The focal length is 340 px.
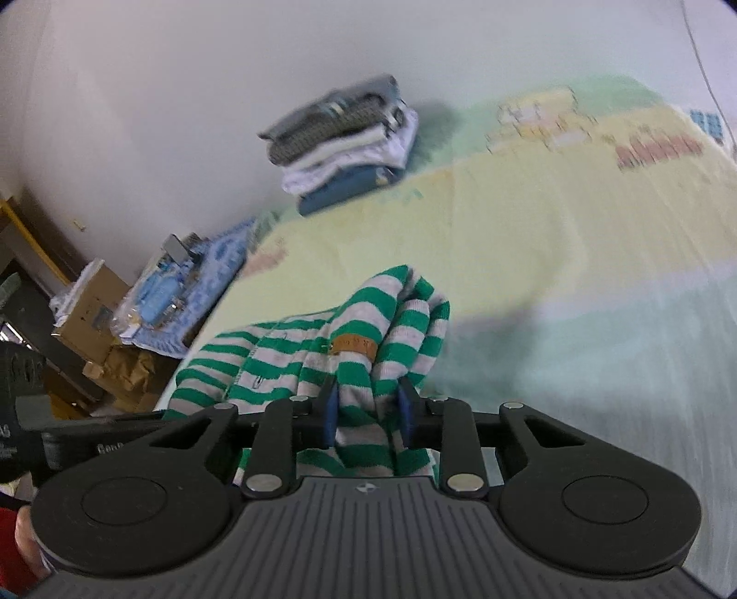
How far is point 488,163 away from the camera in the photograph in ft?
1.369

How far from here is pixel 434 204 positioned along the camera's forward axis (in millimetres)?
411

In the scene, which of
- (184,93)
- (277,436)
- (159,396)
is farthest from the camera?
(159,396)

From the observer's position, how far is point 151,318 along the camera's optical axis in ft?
2.540

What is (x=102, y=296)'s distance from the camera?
1.082 metres

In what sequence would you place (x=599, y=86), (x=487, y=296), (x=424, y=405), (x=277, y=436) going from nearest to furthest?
(x=277, y=436), (x=424, y=405), (x=487, y=296), (x=599, y=86)

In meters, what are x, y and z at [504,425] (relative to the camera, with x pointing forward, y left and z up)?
(0.080, -0.035, -0.032)

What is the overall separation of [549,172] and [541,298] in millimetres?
192

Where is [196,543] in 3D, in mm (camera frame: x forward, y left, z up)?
(37, 25, -36)

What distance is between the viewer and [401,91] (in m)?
0.612

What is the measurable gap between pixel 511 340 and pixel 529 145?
1.041 feet

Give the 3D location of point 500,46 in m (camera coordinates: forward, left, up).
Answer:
(0.477, -0.249, 0.477)

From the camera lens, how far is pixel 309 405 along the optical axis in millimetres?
93

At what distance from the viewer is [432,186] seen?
17.72 inches

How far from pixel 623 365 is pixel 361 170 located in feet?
1.534

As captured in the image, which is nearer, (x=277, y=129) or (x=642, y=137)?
(x=642, y=137)

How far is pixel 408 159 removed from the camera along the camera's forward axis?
56.5 cm

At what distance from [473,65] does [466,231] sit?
43.8cm

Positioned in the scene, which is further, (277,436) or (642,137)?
(642,137)

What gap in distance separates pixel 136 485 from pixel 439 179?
18.71 inches

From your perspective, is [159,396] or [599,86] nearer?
[599,86]

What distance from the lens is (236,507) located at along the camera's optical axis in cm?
4.9

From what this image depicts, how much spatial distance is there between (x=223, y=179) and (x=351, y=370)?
0.967 metres
